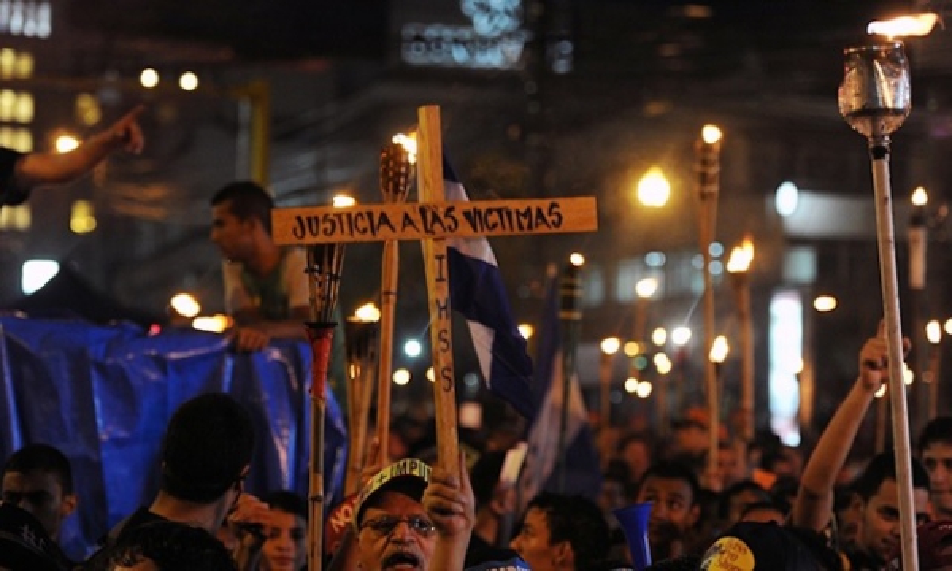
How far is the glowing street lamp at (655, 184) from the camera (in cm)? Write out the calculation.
Endpoints: (654, 166), (654, 207)
Physical size: about 25.0 cm
Size in pixels = 207 - 166 = 41 px
Focal length: about 2130 px
Distance = focal length * physical size / size in pixels = 2130 * 25.0 / 41 = 1298.8 cm
